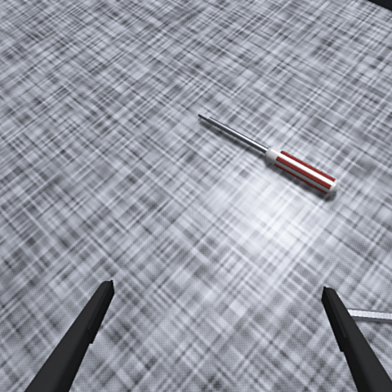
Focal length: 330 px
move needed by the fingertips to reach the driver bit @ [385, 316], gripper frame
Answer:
9.9 centimetres right, then 5.8 centimetres down, then 4.6 centimetres forward
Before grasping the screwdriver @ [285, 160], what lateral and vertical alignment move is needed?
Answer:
4.7 centimetres right, then 1.3 centimetres up
